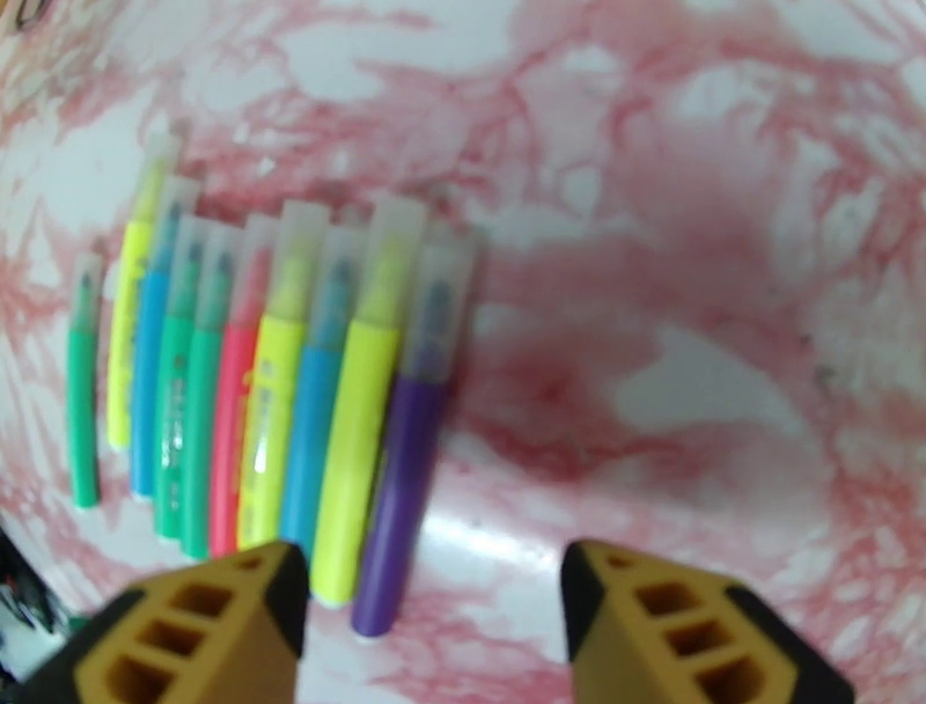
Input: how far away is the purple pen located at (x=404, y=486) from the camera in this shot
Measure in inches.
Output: Close to 5.3 inches.
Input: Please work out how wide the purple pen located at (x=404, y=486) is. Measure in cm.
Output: 1.5 centimeters wide.
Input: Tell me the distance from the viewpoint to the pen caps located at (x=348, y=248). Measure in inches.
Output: Roughly 5.4 inches from the viewpoint.
